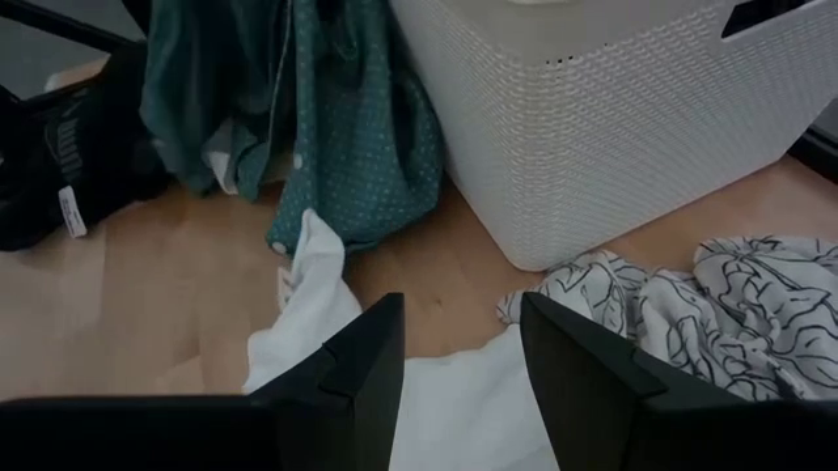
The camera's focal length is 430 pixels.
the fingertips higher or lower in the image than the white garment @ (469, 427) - higher
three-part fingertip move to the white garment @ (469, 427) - right: 1.6 cm / down: 14.0 cm / forward: 10.2 cm
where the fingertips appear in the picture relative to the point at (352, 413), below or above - above
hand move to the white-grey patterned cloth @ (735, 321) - right: 16.3 cm / down: 7.0 cm / forward: 10.8 cm
